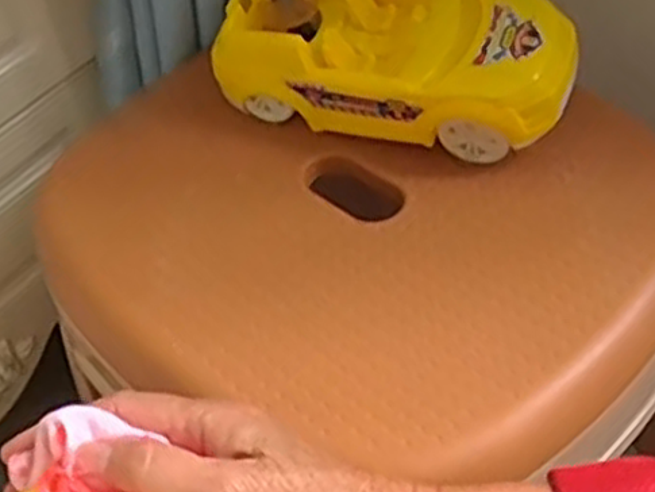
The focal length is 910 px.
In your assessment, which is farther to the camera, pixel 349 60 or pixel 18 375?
pixel 18 375

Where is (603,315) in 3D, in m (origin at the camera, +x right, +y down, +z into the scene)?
(0.120, 0.030, 0.392)

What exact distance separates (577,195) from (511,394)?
0.12 metres

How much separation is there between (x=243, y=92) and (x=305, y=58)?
0.05m

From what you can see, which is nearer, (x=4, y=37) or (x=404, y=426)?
(x=404, y=426)

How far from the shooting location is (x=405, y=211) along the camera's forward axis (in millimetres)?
455

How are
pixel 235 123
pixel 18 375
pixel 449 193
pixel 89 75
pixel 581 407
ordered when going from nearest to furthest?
pixel 581 407, pixel 449 193, pixel 235 123, pixel 89 75, pixel 18 375

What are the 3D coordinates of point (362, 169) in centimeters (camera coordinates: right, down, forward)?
(1.9, -4.0, 47.9)

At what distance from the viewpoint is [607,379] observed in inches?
14.24

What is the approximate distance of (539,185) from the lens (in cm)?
45.5

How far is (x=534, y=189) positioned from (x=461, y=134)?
1.80 inches

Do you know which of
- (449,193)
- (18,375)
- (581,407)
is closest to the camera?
(581,407)

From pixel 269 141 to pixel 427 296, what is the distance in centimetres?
13.8

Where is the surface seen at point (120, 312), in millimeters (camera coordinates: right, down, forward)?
(-97, 32, 428)

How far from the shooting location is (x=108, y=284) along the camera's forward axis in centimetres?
43.9

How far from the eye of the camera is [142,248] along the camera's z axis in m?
0.45

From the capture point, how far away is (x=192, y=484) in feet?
0.91

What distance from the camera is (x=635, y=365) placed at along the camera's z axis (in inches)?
14.53

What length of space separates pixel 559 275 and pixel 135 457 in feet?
0.71

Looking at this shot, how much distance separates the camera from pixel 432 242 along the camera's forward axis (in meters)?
0.44

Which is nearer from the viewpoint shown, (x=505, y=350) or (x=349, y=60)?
(x=505, y=350)

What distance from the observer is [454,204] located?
17.92 inches

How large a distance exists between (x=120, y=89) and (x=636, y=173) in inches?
12.93
